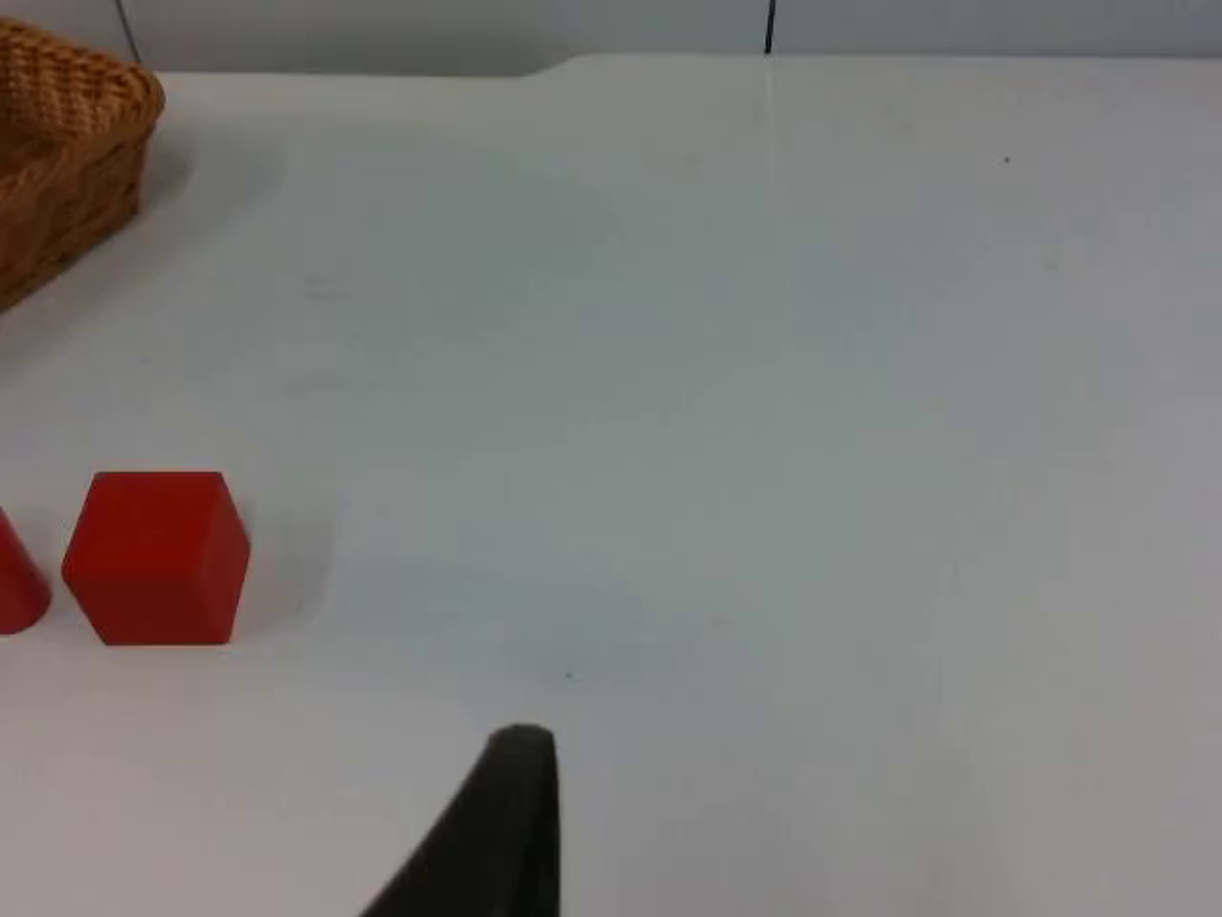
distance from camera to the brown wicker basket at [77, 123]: 627 millimeters.
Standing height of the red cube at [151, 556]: 50 millimeters.
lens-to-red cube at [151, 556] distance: 418 millimeters.
